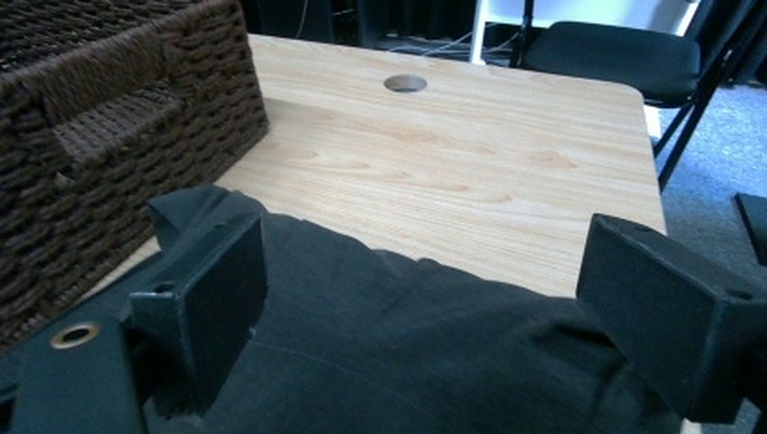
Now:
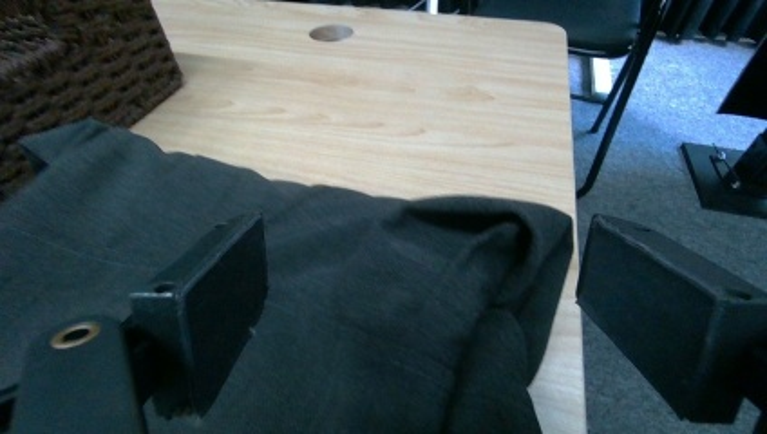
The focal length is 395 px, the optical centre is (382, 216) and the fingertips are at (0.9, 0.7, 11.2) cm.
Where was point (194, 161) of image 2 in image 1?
[303, 228]
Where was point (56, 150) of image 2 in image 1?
[186, 216]
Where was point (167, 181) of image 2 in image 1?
[285, 252]
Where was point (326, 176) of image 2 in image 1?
[418, 242]
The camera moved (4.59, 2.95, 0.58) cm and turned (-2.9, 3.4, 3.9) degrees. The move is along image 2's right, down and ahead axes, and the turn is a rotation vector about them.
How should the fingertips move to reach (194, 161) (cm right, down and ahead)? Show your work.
Match in image 1: (303, 228)
Lens distortion: small
Corrected for the turn = (303, 228) rotated by (2.9, -3.4, -3.9) degrees = (279, 214)
Shift in x = 279 - 194 = 85 px
Pixels from centre = 279 - 382 = -103 px
Depth = (focal length · move right - pixels from centre · move ahead) / shift = (395 · 4.59 - (-103) · 0.58) / 85 = (1813.05 - (-59.74)) / 85 = 1872.79 / 85 = 22.0 cm
Right of the camera = (x - centre x) · depth / focal length = (194 - 382) · 22.0 / 395 = -10.5 cm
Down from the camera = (y - centre y) · depth / focal length = (161 - 216) · 22.0 / 395 = -3.1 cm
From the fingertips = (right, down, depth) - fingertips = (-10.5, -3.1, 22.0) - (0.9, 0.7, 11.2) = (-11.4, -3.8, 10.8) cm
Between the fingers? no
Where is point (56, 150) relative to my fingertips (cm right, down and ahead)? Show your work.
Match in image 1: (186, 216)
Lens distortion: small
Corrected for the turn = (186, 216) rotated by (2.9, -3.4, -3.9) degrees = (156, 210)
Shift in x = 156 - 56 = 100 px
Pixels from centre = 156 - 382 = -226 px
Depth = (focal length · move right - pixels from centre · move ahead) / shift = (395 · 4.59 - (-226) · 0.58) / 100 = (1813.05 - (-131.08)) / 100 = 1944.13 / 100 = 19.4 cm
Right of the camera ≈ -16.2 cm
Down from the camera ≈ -3.3 cm
From the fingertips = (right, down, depth) - fingertips = (-16.2, -3.3, 19.4) - (0.9, 0.7, 11.2) = (-17.1, -4.0, 8.2) cm
Between the fingers? no
